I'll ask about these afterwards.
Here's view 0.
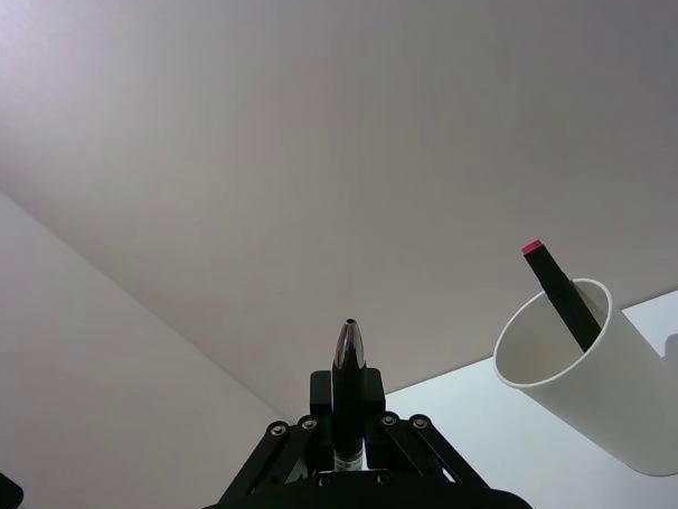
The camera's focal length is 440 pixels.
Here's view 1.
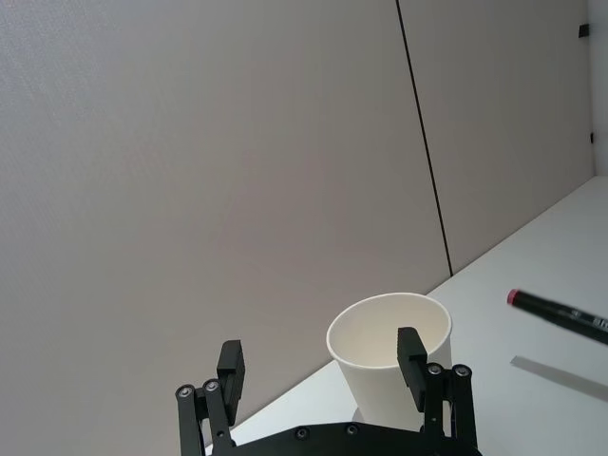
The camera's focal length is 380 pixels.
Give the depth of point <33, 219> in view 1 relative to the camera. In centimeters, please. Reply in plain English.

Roughly 27 cm.

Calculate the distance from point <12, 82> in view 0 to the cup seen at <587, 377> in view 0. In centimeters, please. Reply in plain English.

My estimate is 71 cm.

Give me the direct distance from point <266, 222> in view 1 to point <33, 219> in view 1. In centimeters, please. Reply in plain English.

Close to 19 cm.

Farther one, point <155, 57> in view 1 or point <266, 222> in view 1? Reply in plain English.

Point <266, 222> in view 1 is the more distant one.

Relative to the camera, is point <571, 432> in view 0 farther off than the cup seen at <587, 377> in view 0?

yes

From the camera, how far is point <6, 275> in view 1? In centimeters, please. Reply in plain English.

Roughly 26 cm from the viewpoint.

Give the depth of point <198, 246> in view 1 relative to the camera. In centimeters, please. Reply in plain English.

I'd estimate 34 cm.

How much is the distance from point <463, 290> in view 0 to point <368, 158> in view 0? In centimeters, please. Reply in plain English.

Somewhere around 18 cm.

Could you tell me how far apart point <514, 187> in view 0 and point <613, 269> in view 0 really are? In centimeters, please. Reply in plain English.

~12 cm

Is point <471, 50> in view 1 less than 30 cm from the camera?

no

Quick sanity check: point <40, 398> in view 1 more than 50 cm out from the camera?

no

